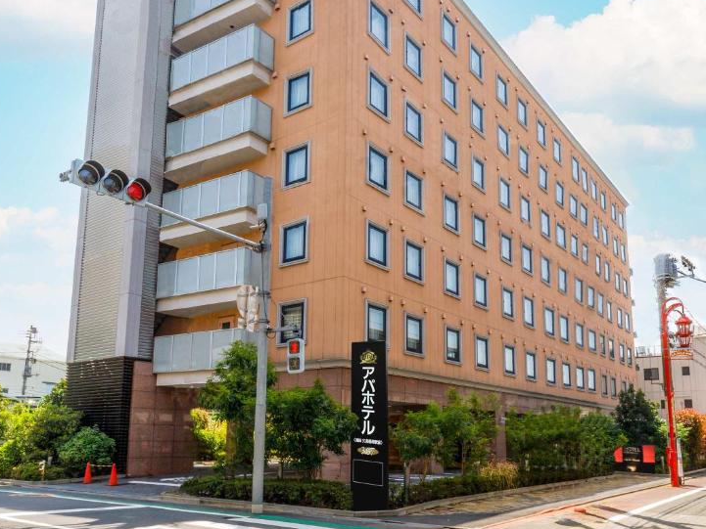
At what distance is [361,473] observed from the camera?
1770 cm

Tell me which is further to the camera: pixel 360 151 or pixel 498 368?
pixel 498 368

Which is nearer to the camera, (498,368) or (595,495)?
(595,495)

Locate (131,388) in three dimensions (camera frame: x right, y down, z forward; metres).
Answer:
(-9.07, 5.09, 29.18)

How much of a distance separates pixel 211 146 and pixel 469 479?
649 inches

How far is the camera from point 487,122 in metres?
40.0

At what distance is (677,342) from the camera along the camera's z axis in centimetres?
3313

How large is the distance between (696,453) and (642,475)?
11427mm

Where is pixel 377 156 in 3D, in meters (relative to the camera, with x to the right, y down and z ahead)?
(0.96, -4.28, 28.36)

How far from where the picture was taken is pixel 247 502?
19.0m

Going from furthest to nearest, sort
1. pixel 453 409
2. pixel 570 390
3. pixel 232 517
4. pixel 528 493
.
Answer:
1. pixel 570 390
2. pixel 528 493
3. pixel 453 409
4. pixel 232 517

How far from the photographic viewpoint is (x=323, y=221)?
26140 mm

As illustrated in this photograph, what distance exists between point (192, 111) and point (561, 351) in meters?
28.5

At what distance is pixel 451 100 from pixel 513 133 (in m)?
9.22

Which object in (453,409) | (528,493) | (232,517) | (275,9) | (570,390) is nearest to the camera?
(232,517)

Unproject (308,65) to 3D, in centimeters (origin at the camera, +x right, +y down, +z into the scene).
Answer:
(-175, -796, 2820)

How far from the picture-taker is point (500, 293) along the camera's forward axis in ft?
128

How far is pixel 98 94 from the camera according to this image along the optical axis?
33.1 m

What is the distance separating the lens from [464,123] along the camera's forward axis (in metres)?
37.1

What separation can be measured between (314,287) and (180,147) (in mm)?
9912

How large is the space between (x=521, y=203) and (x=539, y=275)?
4732mm

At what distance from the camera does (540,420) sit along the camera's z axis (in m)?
29.1

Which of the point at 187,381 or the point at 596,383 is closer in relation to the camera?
the point at 187,381
